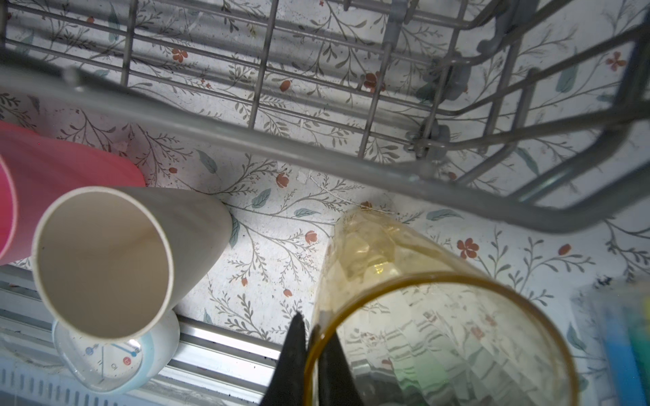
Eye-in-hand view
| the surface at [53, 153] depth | 147 millimeters. |
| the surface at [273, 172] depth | 214 millimeters. |
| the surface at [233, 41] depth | 206 millimeters. |
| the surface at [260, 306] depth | 226 millimeters. |
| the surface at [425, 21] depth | 193 millimeters. |
